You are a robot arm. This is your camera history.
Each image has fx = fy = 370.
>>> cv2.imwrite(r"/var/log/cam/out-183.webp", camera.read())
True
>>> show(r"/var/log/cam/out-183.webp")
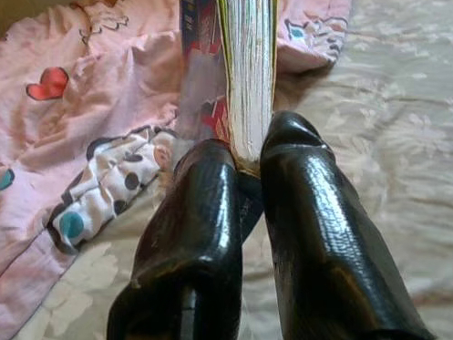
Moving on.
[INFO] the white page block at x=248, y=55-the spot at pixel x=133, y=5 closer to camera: white page block at x=248, y=55
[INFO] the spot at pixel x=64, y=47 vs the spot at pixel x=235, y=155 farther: spot at pixel x=64, y=47
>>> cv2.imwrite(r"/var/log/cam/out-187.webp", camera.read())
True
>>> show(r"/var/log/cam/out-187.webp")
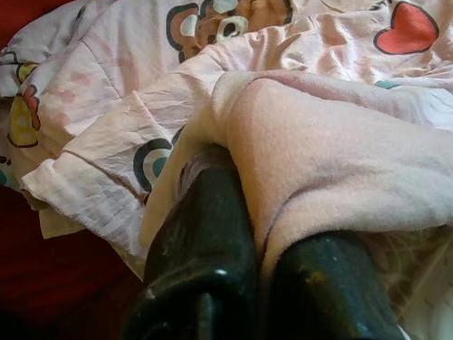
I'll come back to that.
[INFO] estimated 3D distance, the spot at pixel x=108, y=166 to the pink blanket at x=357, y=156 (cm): 33
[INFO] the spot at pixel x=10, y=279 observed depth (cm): 76
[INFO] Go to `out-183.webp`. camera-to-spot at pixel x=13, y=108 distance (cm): 52
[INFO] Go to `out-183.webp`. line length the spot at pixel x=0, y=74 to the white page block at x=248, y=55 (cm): 69
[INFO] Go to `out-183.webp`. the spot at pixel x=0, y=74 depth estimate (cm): 63
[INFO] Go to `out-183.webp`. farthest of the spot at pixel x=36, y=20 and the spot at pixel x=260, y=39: spot at pixel x=36, y=20
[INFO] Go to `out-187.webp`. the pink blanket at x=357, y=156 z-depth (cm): 7
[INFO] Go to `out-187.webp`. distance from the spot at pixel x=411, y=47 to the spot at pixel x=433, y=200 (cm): 39
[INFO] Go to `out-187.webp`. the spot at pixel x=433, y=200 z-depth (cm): 7
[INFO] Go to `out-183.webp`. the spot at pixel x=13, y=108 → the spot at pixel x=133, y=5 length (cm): 46
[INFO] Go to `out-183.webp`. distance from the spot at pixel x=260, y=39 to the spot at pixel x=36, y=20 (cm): 92
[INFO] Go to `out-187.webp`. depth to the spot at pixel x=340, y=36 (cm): 43
